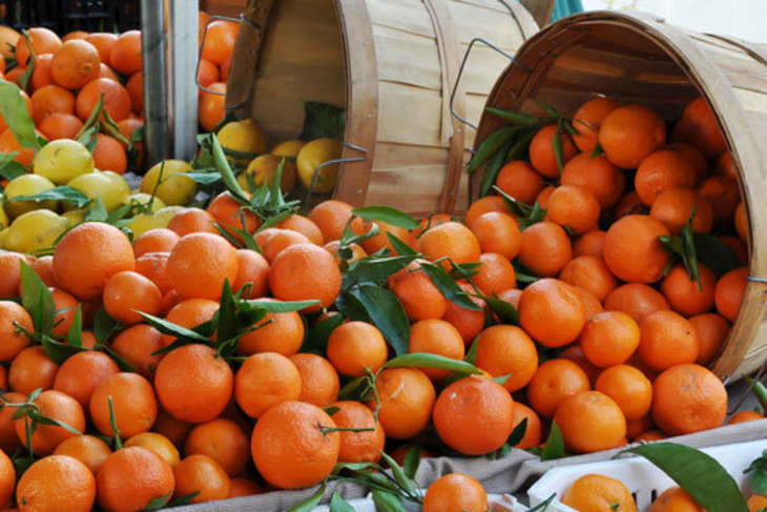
From end to end, how long is the green leaf @ (432, 363)?
around 7.8 centimetres
Need depth of the green leaf @ (432, 363) from the camera.
Its depth is about 95.8 centimetres.
Could you tell me the width of the yellow lemon @ (63, 161)?
5.7 centimetres wide.
